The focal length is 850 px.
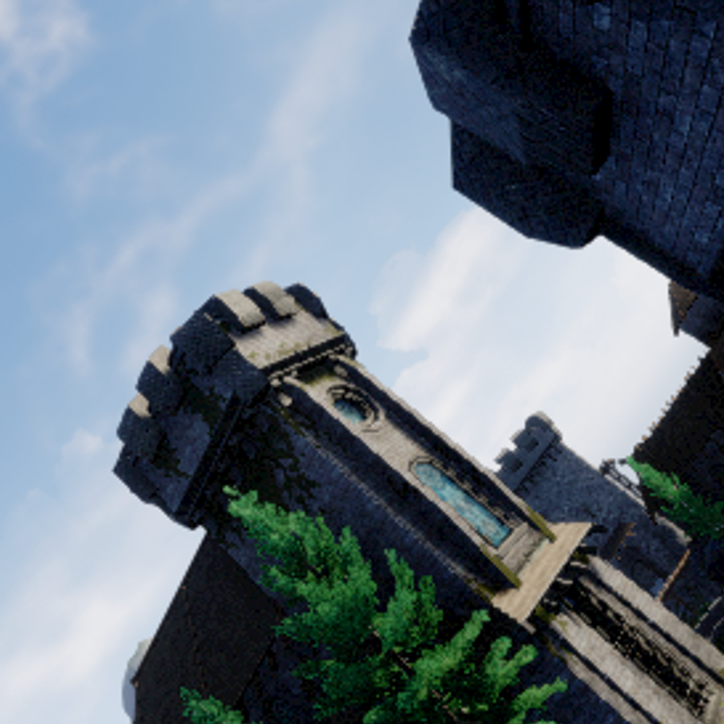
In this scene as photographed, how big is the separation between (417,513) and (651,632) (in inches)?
320

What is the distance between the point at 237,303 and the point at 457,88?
980 inches

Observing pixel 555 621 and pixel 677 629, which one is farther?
pixel 677 629

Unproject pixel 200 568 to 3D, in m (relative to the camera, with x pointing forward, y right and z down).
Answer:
(37.13, -6.66, 8.00)

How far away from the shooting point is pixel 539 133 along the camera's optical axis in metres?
7.42

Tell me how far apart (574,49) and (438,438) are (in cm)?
2589

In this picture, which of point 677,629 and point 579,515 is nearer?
point 677,629

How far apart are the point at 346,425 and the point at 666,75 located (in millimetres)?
24317

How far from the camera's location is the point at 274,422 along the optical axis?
29.9m

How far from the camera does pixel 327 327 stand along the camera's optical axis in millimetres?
34489

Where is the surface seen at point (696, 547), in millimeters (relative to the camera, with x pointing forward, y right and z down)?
(64172, 23319, 12141)

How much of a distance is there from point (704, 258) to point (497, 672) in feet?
47.2

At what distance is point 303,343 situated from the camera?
32.7 metres

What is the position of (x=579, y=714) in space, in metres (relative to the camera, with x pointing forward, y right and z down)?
(26.54, 6.04, 9.42)

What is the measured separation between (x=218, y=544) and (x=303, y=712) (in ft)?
23.1

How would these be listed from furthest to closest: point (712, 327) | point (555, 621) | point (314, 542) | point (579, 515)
1. point (579, 515)
2. point (712, 327)
3. point (555, 621)
4. point (314, 542)

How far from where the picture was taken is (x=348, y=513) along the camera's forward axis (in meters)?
29.1

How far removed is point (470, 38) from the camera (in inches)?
280

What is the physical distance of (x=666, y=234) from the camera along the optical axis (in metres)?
8.92

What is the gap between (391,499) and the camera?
2893cm

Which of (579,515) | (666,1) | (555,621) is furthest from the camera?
(579,515)

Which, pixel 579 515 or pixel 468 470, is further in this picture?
pixel 579 515

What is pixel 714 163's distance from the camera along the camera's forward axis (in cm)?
677
